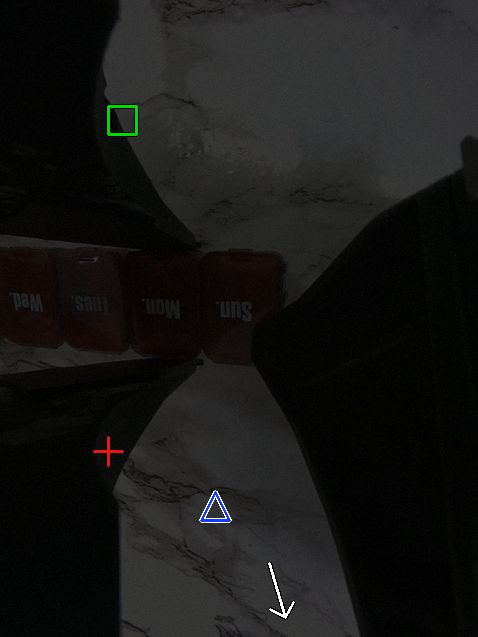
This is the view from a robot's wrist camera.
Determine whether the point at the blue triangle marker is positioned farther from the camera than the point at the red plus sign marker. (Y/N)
Y.

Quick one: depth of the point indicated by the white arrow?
Approximately 6.3 in.

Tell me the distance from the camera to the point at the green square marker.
Approximately 6.6 in.

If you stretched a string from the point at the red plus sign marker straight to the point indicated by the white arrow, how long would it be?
Approximately 5.6 in.

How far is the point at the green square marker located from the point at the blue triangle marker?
Approximately 6.7 in.

